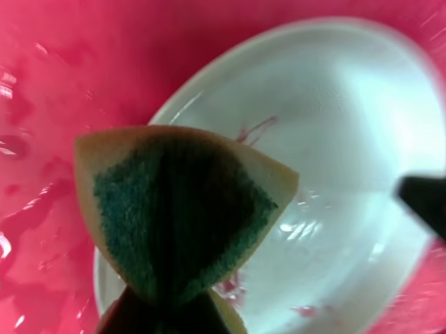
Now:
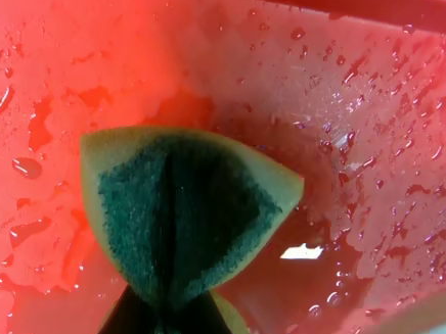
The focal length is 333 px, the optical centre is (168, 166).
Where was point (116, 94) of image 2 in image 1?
[99, 46]
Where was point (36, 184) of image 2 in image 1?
[23, 165]
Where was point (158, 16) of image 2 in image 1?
out of view
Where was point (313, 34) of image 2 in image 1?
out of view
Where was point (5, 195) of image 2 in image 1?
out of view
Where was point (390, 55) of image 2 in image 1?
out of view
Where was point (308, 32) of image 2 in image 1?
out of view
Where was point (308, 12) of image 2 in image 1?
out of view
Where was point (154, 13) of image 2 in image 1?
out of view
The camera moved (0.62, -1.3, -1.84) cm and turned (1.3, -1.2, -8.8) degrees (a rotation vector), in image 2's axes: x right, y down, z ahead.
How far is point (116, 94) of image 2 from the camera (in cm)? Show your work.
In image 1: (99, 46)
Lens distortion: small
With the camera's turn undone = (99, 46) rotated by (-1.3, 1.2, 8.8) degrees = (125, 46)
Disparity in y = 46 - 94 = -48 px
Pixels from centre = 46 - 166 = -120 px
Depth = (focal length * move down - pixels from centre * move ahead) / disparity = (333 * (-1.3) - (-120) * (-1.84)) / (-48) = (-432.9 - 220.8) / (-48) = -653.7 / (-48) = 13.6 cm
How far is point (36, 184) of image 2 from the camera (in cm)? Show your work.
In image 1: (23, 165)
Lens distortion: small
With the camera's turn undone = (23, 165) rotated by (-1.3, 1.2, 8.8) degrees = (33, 151)
Disparity in y = 151 - 184 = -33 px
Pixels from centre = 151 - 166 = -15 px
Depth = (focal length * move down - pixels from centre * move ahead) / disparity = (333 * (-1.3) - (-15) * (-1.84)) / (-33) = (-432.9 - 27.6) / (-33) = -460.5 / (-33) = 14.0 cm
